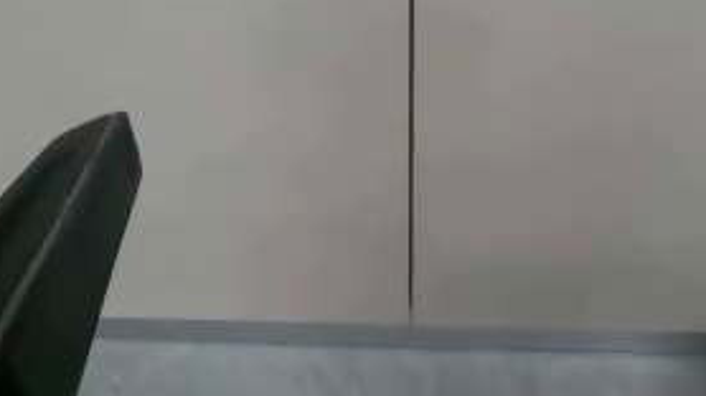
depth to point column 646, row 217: 23.4 in
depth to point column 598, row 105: 20.7 in
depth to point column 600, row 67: 19.8 in
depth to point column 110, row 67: 20.7 in
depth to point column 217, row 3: 19.2 in
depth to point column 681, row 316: 26.6 in
